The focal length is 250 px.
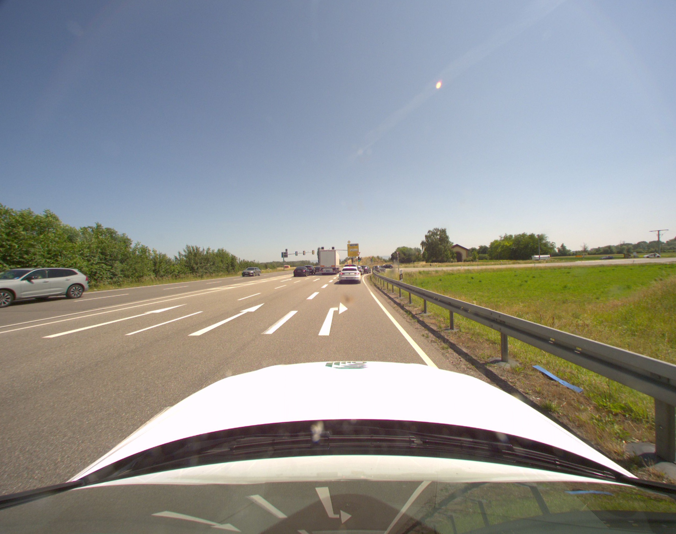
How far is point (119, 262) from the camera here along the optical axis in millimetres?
24247

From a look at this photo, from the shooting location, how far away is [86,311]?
924 cm

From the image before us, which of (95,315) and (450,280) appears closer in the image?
(95,315)

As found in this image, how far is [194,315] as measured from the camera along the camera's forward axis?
8.20m

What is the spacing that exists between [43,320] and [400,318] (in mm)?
11012

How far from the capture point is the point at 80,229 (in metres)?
23.5

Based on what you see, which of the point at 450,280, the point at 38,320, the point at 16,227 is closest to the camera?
the point at 38,320

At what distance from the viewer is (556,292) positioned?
24534 mm

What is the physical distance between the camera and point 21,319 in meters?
8.01

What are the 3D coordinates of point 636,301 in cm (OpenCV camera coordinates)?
(1333, 163, 1149)

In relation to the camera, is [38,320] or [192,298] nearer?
[38,320]

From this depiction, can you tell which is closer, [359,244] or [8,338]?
[8,338]

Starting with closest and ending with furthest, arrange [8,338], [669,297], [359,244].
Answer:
[8,338] < [669,297] < [359,244]

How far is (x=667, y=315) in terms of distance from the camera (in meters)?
8.50

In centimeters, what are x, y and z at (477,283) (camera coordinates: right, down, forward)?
(1867, 248, 3516)

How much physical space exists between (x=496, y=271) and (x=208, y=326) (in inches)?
2547

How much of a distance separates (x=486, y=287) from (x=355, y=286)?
19.9 metres

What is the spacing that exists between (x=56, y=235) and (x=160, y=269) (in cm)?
1025

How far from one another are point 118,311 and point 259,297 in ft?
17.3

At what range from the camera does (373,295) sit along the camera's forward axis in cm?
1254

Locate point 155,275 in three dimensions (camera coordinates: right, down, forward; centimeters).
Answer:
(-2150, 111, 2906)

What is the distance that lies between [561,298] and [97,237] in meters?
42.4

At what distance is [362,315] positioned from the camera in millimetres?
7627
